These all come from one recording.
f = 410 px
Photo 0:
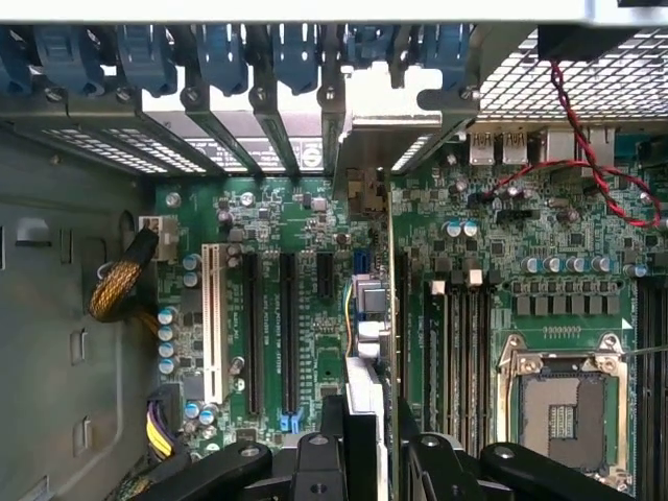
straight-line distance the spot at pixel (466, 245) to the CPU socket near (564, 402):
10.7 centimetres
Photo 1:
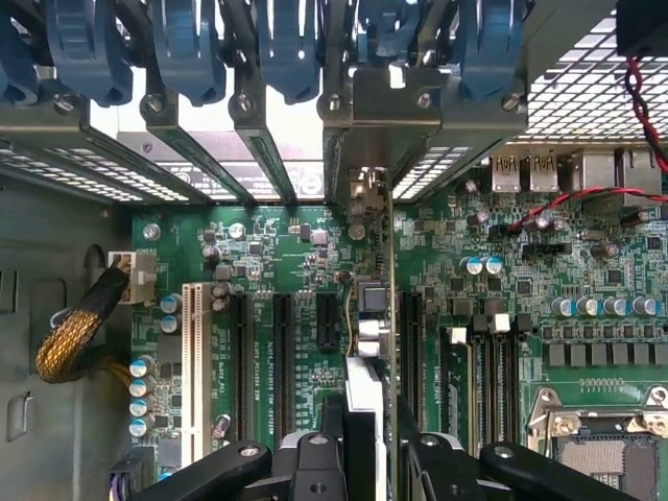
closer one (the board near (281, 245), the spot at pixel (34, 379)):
the spot at pixel (34, 379)
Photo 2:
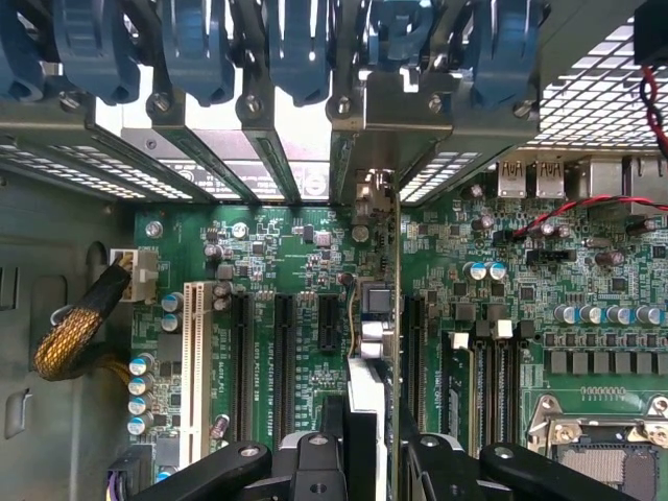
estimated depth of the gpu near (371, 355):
14.1 centimetres
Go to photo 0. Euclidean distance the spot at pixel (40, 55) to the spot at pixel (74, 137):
4.3 centimetres
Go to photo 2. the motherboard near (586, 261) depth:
20.3 centimetres
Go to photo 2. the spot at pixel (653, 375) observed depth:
20.1 centimetres
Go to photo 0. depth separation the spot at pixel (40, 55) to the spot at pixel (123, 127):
2.7 centimetres
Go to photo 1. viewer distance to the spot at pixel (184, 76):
8.2 centimetres
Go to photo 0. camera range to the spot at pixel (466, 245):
23.5 centimetres
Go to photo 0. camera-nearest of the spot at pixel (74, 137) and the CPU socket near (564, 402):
the spot at pixel (74, 137)
